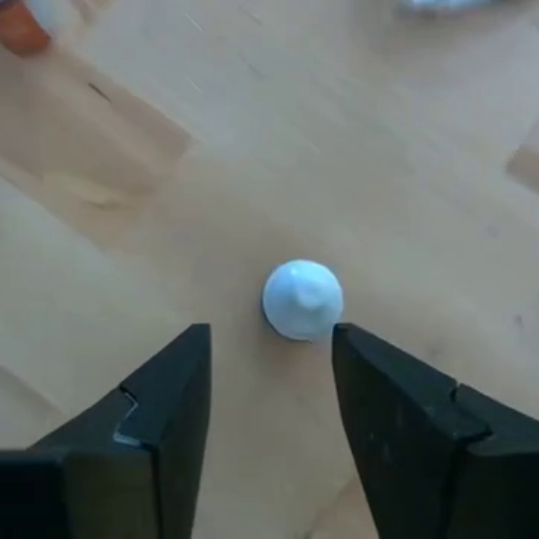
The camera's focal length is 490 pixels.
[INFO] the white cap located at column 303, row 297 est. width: 2.1 cm.
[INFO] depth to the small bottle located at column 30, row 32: 14.3 cm.
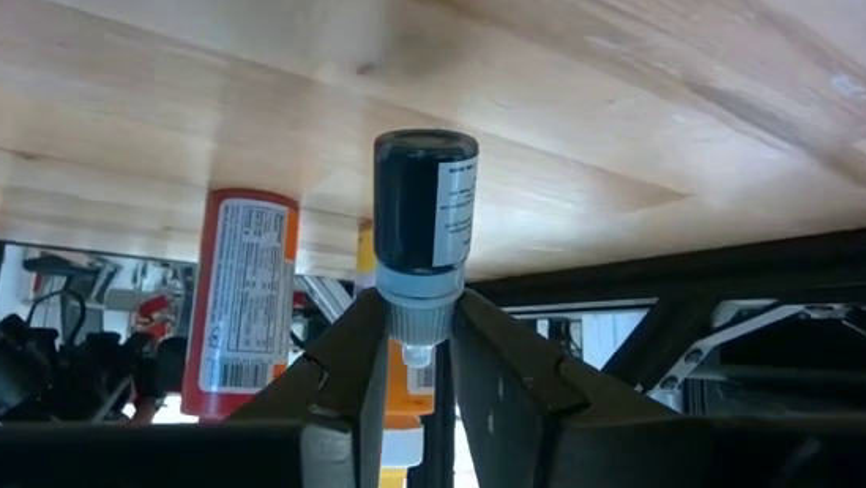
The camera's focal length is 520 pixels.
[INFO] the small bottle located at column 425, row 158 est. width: 1.8 cm.
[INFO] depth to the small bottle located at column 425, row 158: 8.8 cm.
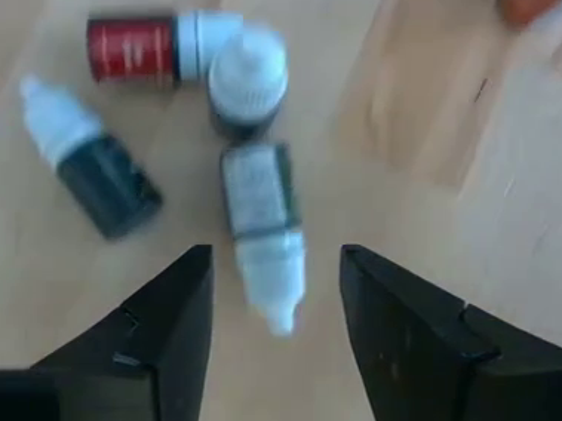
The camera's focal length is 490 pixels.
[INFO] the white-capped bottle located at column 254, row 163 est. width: 1.7 cm.
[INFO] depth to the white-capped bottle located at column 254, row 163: 11.7 cm.
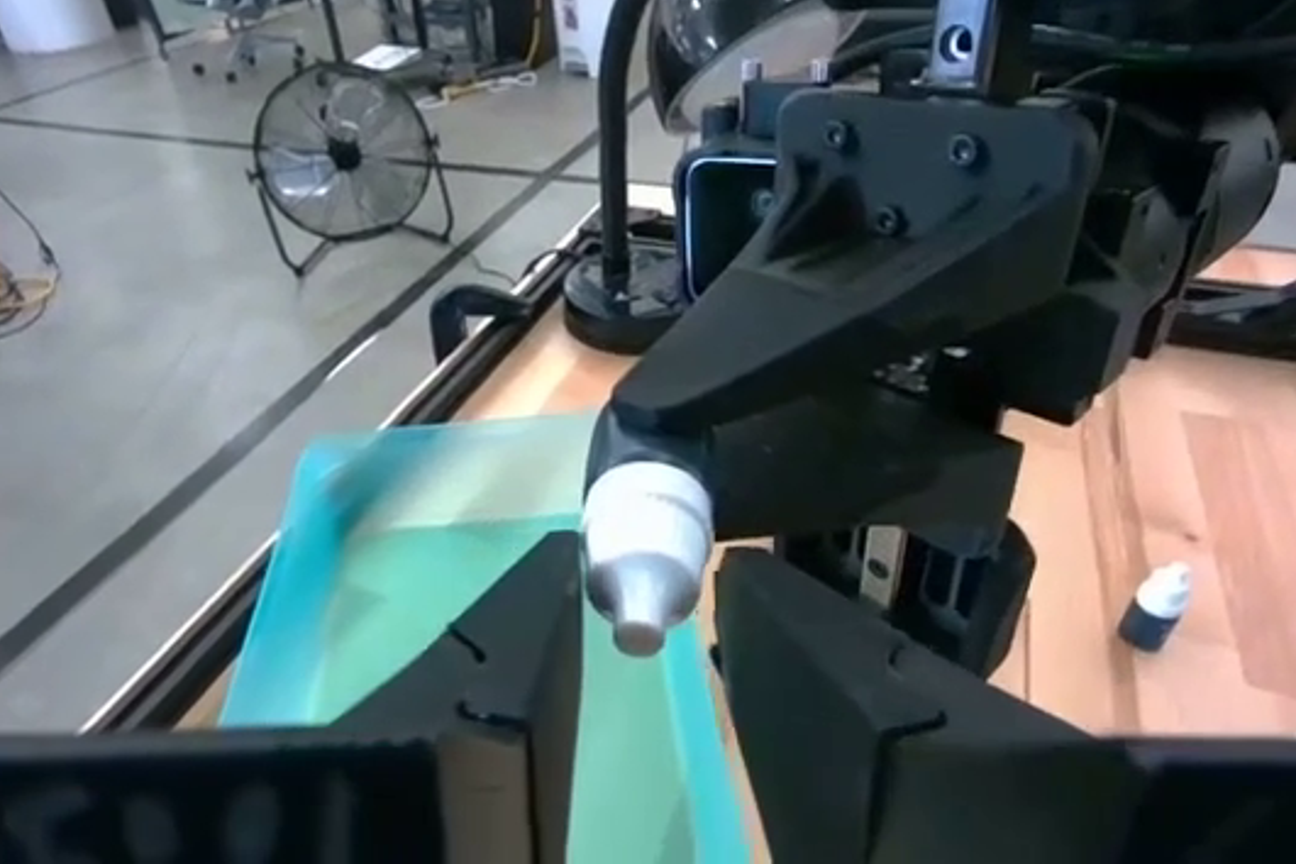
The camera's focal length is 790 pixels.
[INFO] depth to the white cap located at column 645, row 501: 10.2 cm.
